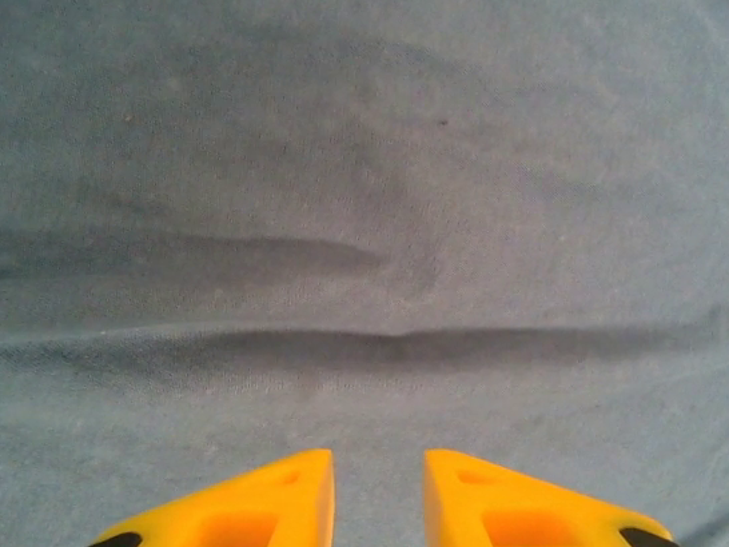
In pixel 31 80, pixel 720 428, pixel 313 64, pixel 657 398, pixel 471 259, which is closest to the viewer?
pixel 31 80

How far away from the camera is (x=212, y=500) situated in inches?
2.80

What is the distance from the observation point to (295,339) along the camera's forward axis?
0.15 meters

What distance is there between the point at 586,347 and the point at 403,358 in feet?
0.26

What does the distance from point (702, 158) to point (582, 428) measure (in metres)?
0.12

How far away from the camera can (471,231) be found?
16.5cm

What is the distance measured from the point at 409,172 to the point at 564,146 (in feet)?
0.19

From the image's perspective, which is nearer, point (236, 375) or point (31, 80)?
point (31, 80)

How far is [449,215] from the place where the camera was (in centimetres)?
16.0

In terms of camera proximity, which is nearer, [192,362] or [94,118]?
[94,118]

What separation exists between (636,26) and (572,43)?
0.092 feet

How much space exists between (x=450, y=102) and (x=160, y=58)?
0.08 meters

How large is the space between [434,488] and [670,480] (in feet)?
0.71

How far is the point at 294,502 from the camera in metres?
0.07

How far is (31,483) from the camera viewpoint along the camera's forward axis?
13.0 cm

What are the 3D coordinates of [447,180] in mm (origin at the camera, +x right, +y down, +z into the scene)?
(25, -28, 158)

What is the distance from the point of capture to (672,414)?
8.92 inches

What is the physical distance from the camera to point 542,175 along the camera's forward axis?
171mm

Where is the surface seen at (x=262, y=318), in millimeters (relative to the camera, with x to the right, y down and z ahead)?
(-28, 12, 144)

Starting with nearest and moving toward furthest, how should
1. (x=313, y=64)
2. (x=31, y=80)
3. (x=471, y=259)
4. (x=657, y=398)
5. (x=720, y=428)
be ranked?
1. (x=31, y=80)
2. (x=313, y=64)
3. (x=471, y=259)
4. (x=657, y=398)
5. (x=720, y=428)

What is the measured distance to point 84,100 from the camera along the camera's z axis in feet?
0.39

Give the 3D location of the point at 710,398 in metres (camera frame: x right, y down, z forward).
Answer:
(0.160, 0.058, 0.236)

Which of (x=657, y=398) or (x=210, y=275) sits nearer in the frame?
(x=210, y=275)
